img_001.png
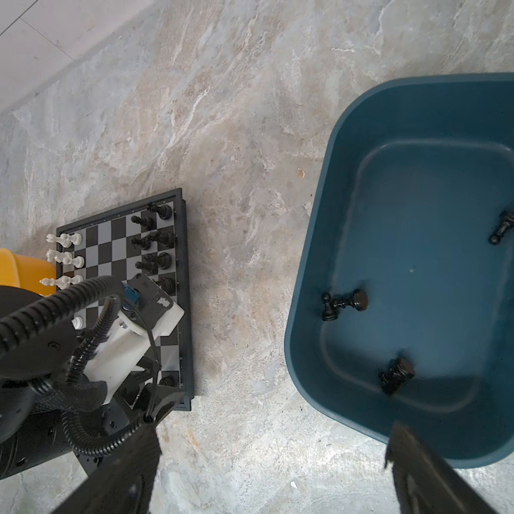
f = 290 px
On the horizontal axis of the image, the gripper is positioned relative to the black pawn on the right.
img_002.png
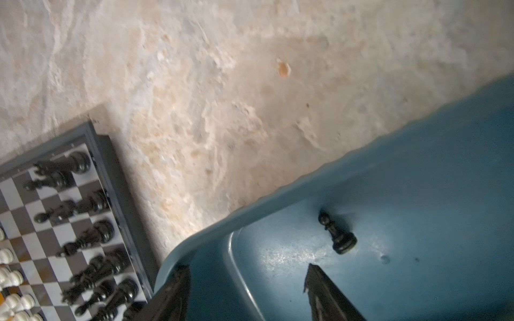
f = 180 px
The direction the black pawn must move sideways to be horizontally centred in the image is left.
